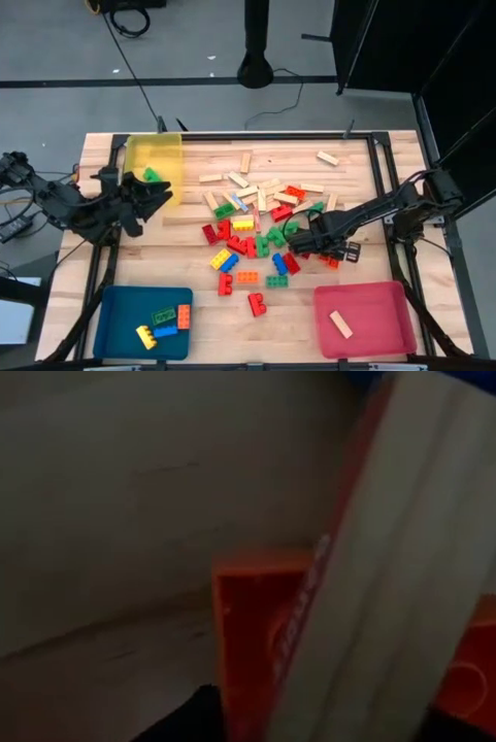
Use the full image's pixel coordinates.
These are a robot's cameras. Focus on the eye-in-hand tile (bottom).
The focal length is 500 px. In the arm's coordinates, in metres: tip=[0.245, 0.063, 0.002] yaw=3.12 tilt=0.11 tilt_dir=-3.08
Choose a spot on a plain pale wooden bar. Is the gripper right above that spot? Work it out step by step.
Plain pale wooden bar: pixel (397, 605)
Going straight down, the gripper lands at: (311, 705)
Error right in the image ≈ 0.007 m
Error up in the image ≈ 0.032 m
Image right, in the arm's axes = (cos(yaw), sin(yaw)) = (cos(3.12), sin(3.12)) = (-1.000, 0.022)
Image up, in the arm's axes = (-sin(yaw), cos(yaw)) = (-0.022, -1.000)
Move = error right × image right + error up × image up = 0.007 × (-1.000, 0.022) + 0.032 × (-0.022, -1.000) = (-0.008, -0.032) m
New position = tip + move = (0.245, 0.063) + (-0.008, -0.032) = (0.237, 0.031) m
Distance to move = √((-0.008)² + (-0.032)²) = 0.033 m
Lined up (within 0.02 m)? 0.033 ≥ 0.02, so no
